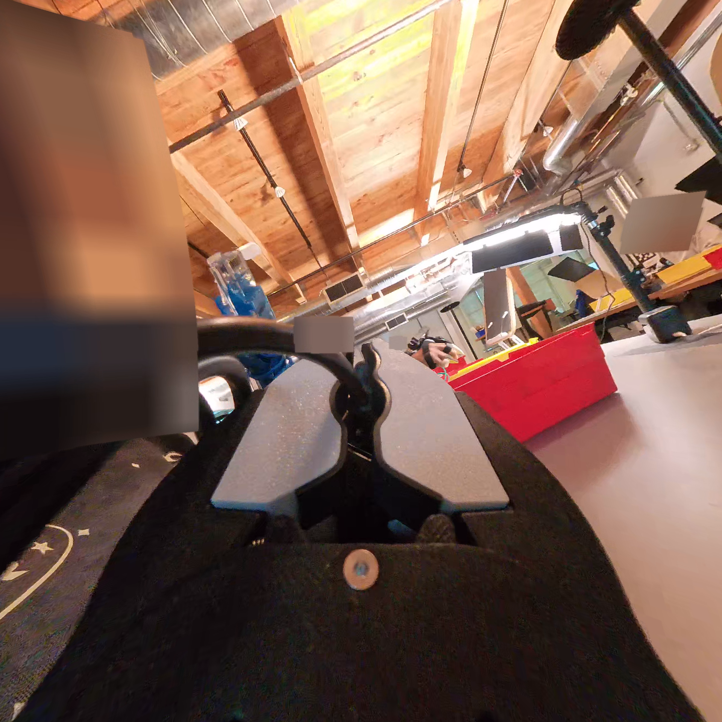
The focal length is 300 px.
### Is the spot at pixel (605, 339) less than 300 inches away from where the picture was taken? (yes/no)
yes

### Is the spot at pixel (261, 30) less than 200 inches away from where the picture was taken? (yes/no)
yes

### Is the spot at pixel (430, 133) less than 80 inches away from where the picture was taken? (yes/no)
no

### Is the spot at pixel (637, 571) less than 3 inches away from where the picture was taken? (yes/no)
no

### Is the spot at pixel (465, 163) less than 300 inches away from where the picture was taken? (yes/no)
yes

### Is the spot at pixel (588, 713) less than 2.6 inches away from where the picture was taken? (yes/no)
yes

